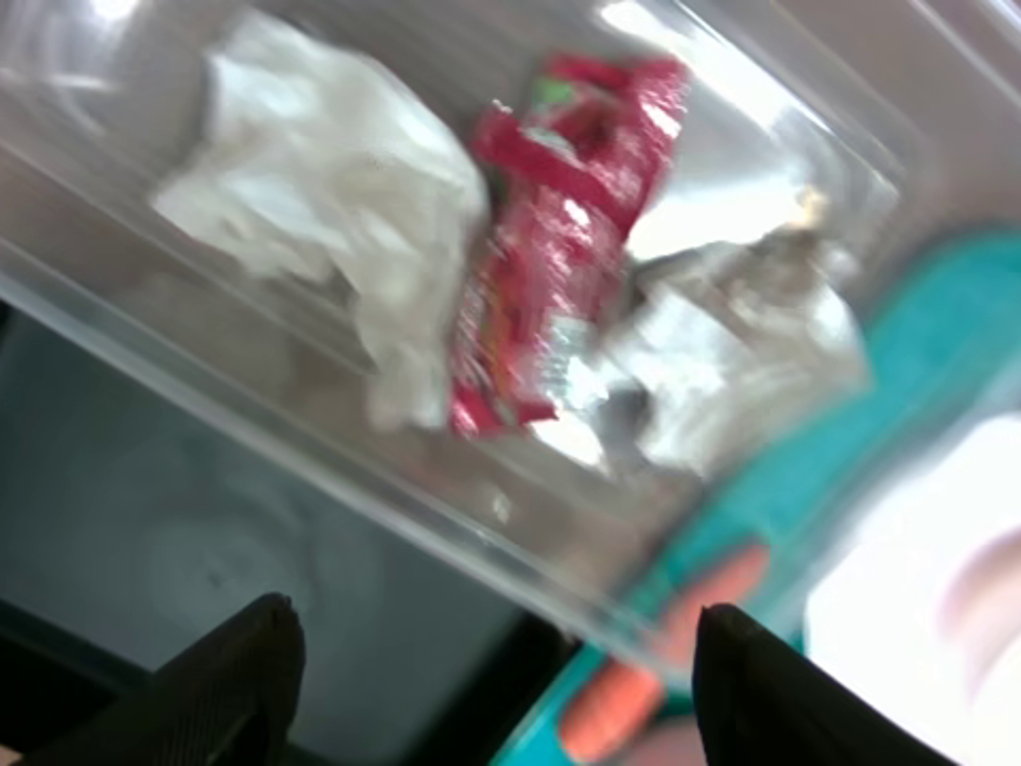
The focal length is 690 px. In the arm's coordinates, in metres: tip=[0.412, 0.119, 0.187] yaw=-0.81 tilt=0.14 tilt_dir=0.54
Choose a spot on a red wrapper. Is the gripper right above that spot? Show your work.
Red wrapper: pixel (586, 156)
Spot straight below the gripper: (484, 349)
Offset right in the picture ≈ 0.032 m
Offset up in the picture ≈ 0.063 m
Picture right, in the arm's axes = (cos(yaw), sin(yaw)) = (cos(-0.81), sin(-0.81)) = (0.689, -0.724)
Picture up, in the arm's axes = (-sin(yaw), cos(yaw)) = (0.724, 0.689)
Move = offset right × picture right + offset up × picture up = 0.032 × (0.689, -0.724) + 0.063 × (0.724, 0.689) = (0.068, 0.020) m
Target = tip + move = (0.412, 0.119) + (0.068, 0.020) = (0.480, 0.139) m
Distance to move = √(0.068² + 0.020²) = 0.071 m
Lined up (within 0.02 m)? 0.071 ≥ 0.02, so no
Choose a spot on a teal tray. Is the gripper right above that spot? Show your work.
Teal tray: pixel (1011, 288)
Spot straight below the gripper: (484, 349)
Offset right in the picture ≈ 0.208 m
Offset up in the picture ≈ 0.017 m
Picture right, in the arm's axes = (cos(yaw), sin(yaw)) = (cos(-0.81), sin(-0.81)) = (0.689, -0.724)
Picture up, in the arm's axes = (-sin(yaw), cos(yaw)) = (0.724, 0.689)
Move = offset right × picture right + offset up × picture up = 0.208 × (0.689, -0.724) + 0.017 × (0.724, 0.689) = (0.156, -0.139) m
Target = tip + move = (0.412, 0.119) + (0.156, -0.139) = (0.568, -0.020) m
Distance to move = √(0.156² + (-0.139)²) = 0.209 m
Lined up (within 0.02 m)? 0.209 ≥ 0.02, so no
